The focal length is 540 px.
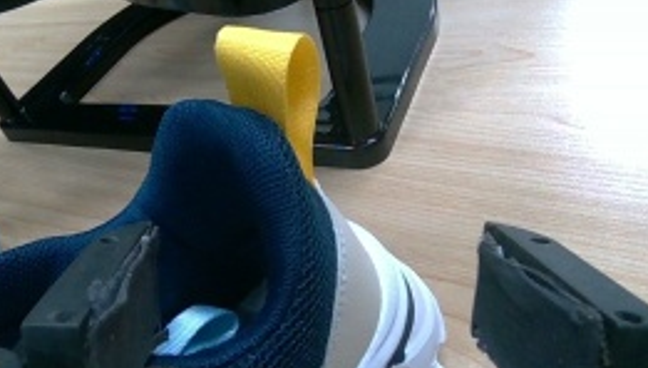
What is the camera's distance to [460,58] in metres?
0.302

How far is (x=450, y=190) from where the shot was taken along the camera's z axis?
0.768ft

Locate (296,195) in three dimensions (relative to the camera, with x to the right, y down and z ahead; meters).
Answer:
(-0.006, 0.003, 0.115)

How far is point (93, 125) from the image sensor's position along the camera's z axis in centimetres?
31.9

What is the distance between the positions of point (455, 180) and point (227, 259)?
0.122 m

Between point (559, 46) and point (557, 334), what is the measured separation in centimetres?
24.6

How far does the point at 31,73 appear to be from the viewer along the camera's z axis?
42.2 centimetres

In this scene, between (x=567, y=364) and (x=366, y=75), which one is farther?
(x=366, y=75)

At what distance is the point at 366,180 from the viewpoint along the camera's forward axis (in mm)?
250

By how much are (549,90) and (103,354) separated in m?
0.250

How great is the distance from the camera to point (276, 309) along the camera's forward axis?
112 millimetres

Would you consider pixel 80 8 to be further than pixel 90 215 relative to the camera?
Yes

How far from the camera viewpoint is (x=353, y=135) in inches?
9.84

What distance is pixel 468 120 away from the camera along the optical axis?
0.264 meters

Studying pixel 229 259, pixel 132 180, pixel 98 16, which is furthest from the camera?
pixel 98 16

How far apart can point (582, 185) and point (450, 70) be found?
0.102m

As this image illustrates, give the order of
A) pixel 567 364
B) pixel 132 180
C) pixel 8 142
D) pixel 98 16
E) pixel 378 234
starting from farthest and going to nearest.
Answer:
pixel 98 16
pixel 8 142
pixel 132 180
pixel 378 234
pixel 567 364

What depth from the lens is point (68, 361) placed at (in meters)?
0.062

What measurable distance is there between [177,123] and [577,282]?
0.305 ft

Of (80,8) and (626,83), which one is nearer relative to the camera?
(626,83)

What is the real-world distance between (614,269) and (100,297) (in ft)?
0.584

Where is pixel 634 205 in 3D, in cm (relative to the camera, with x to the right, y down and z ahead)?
(11.3, 0.8, 21.0)

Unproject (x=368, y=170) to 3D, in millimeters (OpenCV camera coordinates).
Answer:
(20, -6, 254)
